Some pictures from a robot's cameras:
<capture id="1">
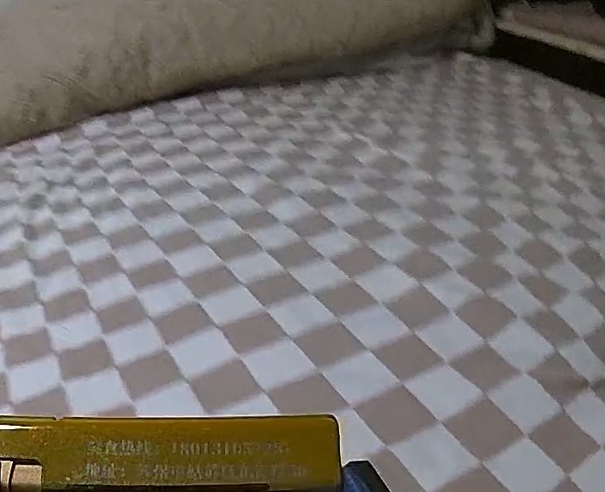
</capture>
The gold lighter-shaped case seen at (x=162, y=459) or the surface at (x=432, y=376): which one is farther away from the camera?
The surface at (x=432, y=376).
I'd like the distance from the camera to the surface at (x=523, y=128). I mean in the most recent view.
75.6 centimetres.
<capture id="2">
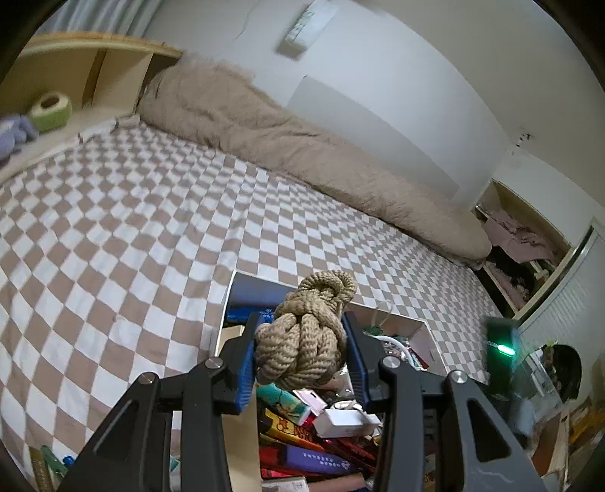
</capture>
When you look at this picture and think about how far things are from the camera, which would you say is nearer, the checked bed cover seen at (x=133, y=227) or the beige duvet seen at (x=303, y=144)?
The checked bed cover.
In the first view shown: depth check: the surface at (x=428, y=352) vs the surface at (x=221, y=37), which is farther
The surface at (x=221, y=37).
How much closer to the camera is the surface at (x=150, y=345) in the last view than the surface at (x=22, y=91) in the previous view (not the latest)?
53.1 centimetres.
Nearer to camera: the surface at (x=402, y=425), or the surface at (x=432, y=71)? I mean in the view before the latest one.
The surface at (x=402, y=425).
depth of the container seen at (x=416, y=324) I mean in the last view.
32.7 centimetres.
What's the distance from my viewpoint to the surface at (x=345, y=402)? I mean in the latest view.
19.7 centimetres.
